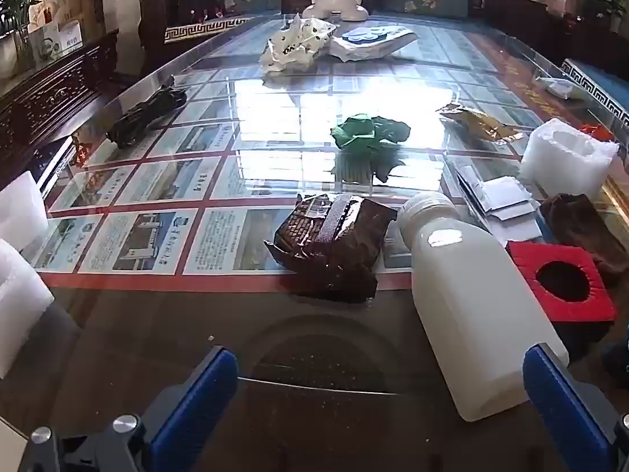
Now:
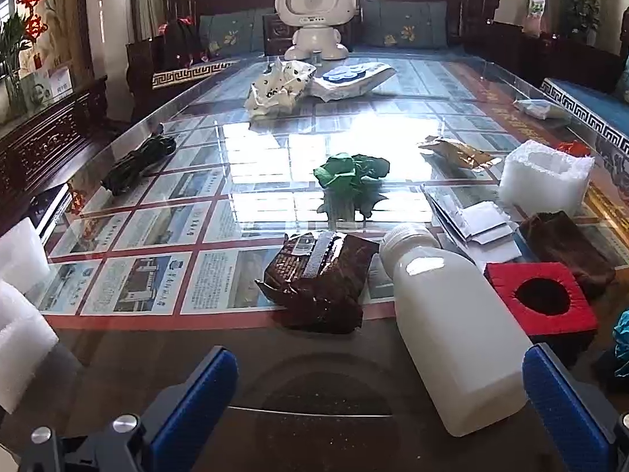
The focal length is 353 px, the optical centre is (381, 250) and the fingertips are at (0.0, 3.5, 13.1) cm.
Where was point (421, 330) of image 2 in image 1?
[439, 305]
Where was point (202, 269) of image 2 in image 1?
[207, 227]
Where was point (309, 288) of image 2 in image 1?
[322, 253]
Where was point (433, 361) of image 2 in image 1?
[451, 338]
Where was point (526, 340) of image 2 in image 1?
[548, 325]
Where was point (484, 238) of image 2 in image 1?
[504, 214]
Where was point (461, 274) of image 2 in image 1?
[483, 250]
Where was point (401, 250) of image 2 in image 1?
[421, 220]
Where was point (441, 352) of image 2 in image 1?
[460, 330]
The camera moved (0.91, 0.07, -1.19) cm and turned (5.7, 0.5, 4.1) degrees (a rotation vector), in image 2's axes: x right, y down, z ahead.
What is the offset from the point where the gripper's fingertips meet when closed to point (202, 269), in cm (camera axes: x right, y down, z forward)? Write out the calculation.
Match in image 1: (207, 227)
Lens distortion: too large to triangulate
Depth ~ 25.8 cm
Right of the camera ~ -14.4 cm
Down from the camera ~ 1.5 cm
Offset = (right, down, depth) - fingertips = (-14.4, 1.5, 25.8) - (0.0, 3.5, 13.1) = (-14.4, -2.0, 12.7) cm
Would the fingertips close on that exact spot? no
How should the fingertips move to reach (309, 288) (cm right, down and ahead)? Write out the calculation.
Match in image 1: (322, 253)
Lens distortion: too large to triangulate
Depth ~ 21.6 cm
Right of the camera = (x - centre x) * depth / focal length = (309 - 381) * 21.6 / 353 = -4.4 cm
Down from the camera = (y - centre y) * depth / focal length = (288 - 250) * 21.6 / 353 = 2.3 cm
Offset = (right, down, depth) - fingertips = (-4.4, 2.3, 21.6) - (0.0, 3.5, 13.1) = (-4.4, -1.2, 8.5) cm
Would the fingertips close on that exact spot? no
